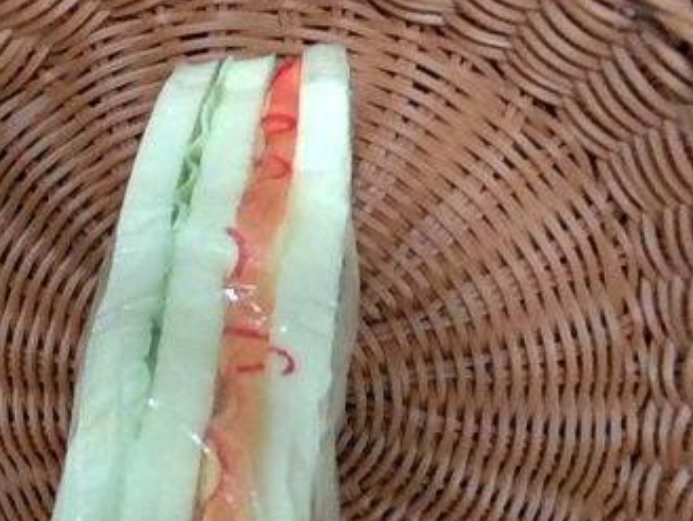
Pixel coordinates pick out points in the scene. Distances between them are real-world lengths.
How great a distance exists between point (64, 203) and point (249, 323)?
10.3 centimetres

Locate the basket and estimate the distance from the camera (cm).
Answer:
(607, 262), 23.4 cm

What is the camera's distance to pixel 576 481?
24.4cm

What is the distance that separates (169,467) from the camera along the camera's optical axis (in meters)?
0.137

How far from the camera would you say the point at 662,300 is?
0.231m

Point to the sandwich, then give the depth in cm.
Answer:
(207, 427), 14.3 cm

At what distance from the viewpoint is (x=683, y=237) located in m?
0.218

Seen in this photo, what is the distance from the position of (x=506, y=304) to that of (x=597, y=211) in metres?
0.034

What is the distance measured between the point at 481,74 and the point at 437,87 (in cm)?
1.2

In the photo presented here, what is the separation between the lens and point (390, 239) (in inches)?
9.26

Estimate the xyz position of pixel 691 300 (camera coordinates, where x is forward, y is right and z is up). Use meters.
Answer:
(0.223, 0.087, -0.011)

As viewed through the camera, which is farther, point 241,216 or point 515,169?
point 515,169

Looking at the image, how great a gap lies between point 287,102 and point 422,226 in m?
0.063

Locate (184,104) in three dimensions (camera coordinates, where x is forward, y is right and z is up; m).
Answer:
(0.190, -0.038, 0.037)

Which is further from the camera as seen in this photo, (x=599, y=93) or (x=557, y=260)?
(x=557, y=260)

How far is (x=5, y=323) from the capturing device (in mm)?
234

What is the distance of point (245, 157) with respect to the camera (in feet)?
0.584

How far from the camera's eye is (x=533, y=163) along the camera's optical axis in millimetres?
230

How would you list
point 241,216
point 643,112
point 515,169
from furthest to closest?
point 515,169
point 643,112
point 241,216
